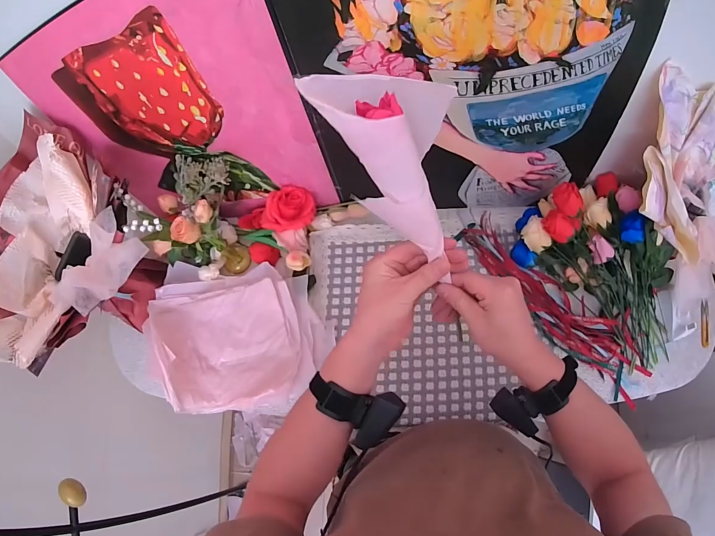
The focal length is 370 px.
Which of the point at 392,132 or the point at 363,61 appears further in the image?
the point at 363,61

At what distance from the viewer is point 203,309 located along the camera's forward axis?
2.134 ft

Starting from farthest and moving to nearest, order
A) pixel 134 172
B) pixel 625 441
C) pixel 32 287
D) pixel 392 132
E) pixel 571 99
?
pixel 134 172 → pixel 32 287 → pixel 571 99 → pixel 625 441 → pixel 392 132

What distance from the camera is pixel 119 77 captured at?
1.262 ft

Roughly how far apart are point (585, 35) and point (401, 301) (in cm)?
37.7

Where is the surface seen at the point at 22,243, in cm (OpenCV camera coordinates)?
(-56.7, -3.4, 44.2)

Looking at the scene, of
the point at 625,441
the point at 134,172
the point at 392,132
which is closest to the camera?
the point at 392,132

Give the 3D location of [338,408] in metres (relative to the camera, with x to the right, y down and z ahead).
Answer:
(-0.019, 0.150, 0.381)

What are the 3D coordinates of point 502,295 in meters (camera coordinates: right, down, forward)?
(0.145, 0.029, 0.354)

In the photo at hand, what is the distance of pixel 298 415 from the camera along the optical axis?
1.258ft

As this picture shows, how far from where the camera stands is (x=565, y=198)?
515mm

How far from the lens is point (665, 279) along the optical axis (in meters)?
0.497

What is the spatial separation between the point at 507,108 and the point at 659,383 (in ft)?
1.833

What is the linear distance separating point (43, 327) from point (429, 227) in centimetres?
56.6

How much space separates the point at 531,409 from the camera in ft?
1.235

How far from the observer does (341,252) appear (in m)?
0.693

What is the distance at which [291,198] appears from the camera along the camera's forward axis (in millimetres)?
642

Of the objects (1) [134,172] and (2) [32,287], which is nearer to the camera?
(2) [32,287]

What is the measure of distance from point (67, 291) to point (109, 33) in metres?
0.360

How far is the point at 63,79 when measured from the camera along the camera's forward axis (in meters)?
0.366

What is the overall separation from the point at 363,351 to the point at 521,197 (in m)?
0.448

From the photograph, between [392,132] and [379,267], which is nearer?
[392,132]

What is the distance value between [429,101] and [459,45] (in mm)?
136
